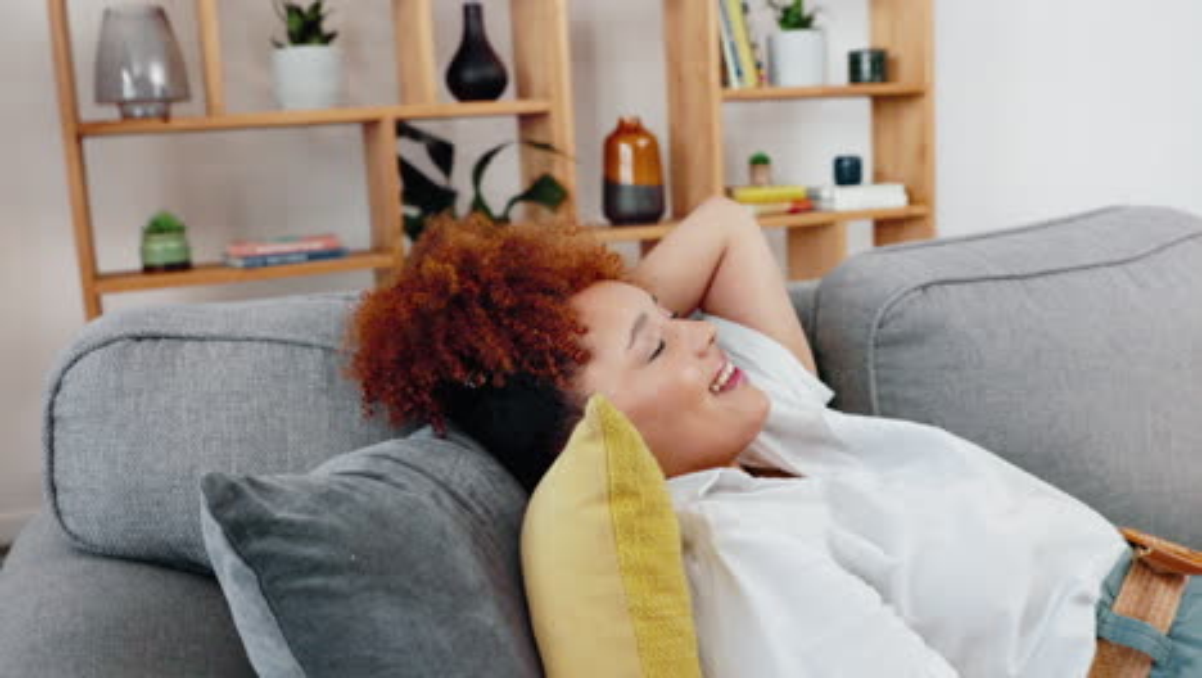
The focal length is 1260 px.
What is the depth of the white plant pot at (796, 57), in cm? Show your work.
Endpoints: (767, 57), (825, 57)
Actual size ≈ 14.5 cm
Apparent size = 825 − 767 = 58 px
Depth = focal length × actual size ÷ apparent size = 1260 × 14.5 ÷ 58 = 315.0 cm
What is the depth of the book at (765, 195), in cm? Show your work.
Endpoints: (730, 196), (809, 192)
Actual size ≈ 19.5 cm
Apparent size = √((809 − 730)² + (196 − 192)²) = 79 px
Depth = focal length × actual size ÷ apparent size = 1260 × 19.5 ÷ 79 = 311.0 cm
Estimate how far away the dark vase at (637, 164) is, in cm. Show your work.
Endpoints: (634, 116), (634, 225)
Actual size ≈ 25.8 cm
Apparent size = 225 − 116 = 109 px
Depth = focal length × actual size ÷ apparent size = 1260 × 25.8 ÷ 109 = 298.2 cm
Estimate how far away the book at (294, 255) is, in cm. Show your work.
Endpoints: (225, 261), (347, 254)
Actual size ≈ 26.4 cm
Apparent size = √((347 − 225)² + (261 − 254)²) = 122 px
Depth = focal length × actual size ÷ apparent size = 1260 × 26.4 ÷ 122 = 272.7 cm
